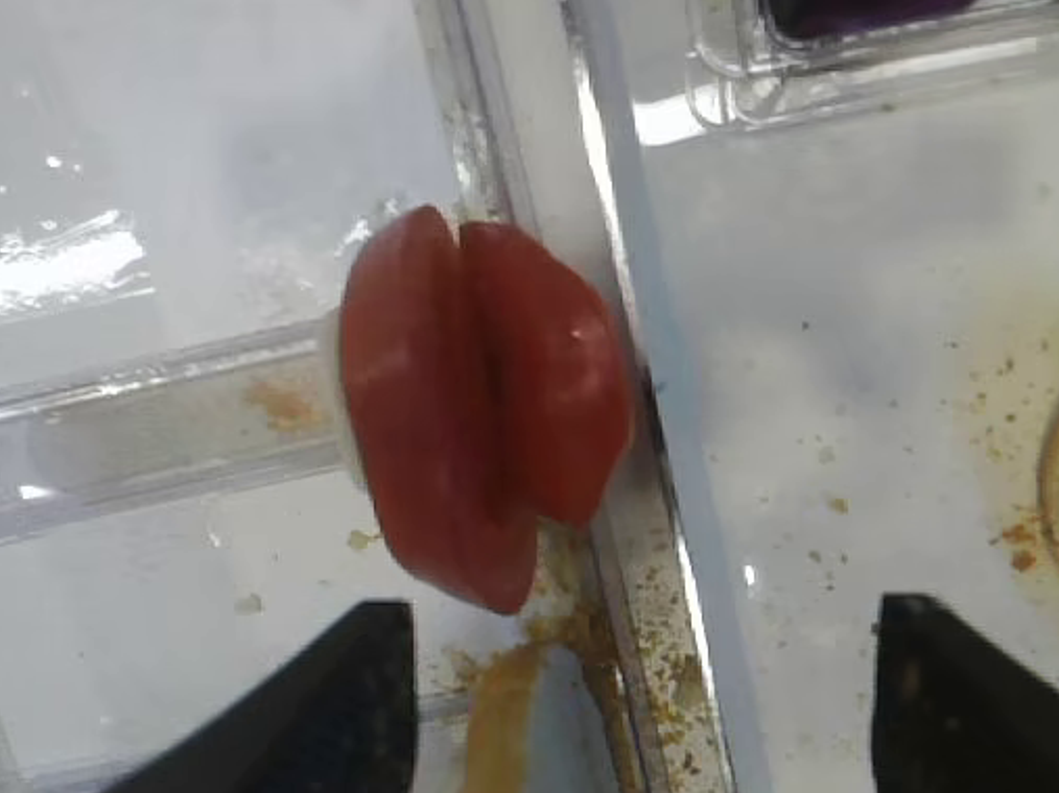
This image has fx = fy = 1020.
The span of the round red tomato slice @ (456, 518) from edge to edge is 0.027 metres.
The overall length of the round red tomato slice @ (456, 518) works out to 0.073 metres.
